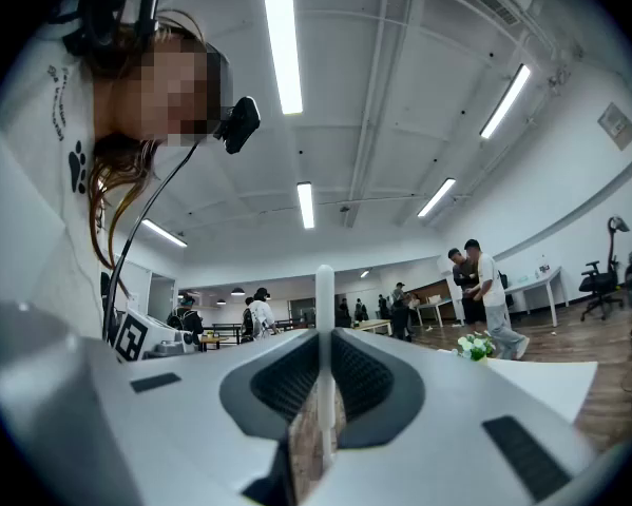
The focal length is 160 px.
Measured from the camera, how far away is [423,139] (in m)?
2.142

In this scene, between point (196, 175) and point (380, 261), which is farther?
point (380, 261)

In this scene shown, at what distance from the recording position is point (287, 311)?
18.090 feet

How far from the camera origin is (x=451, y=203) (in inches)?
132.73

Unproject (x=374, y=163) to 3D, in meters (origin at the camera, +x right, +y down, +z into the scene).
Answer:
(1.076, -1.667, 2.624)

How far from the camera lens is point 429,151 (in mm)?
2345

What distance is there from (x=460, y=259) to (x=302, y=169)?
10.383 ft

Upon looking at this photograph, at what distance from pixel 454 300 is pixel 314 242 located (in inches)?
192.95

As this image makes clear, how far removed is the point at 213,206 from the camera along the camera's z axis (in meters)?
3.487

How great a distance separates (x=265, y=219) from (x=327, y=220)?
1.765 meters

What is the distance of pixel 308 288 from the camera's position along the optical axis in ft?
18.985

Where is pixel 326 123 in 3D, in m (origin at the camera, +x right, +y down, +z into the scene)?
(0.149, -1.996, 2.042)

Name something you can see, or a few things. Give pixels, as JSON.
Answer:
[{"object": "toothbrush", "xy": [324, 298]}]

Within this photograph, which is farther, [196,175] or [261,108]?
[196,175]

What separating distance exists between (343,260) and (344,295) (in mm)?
1842

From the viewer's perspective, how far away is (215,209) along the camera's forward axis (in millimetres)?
3601

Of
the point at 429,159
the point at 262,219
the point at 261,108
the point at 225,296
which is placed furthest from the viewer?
the point at 225,296

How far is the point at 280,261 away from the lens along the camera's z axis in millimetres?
4380
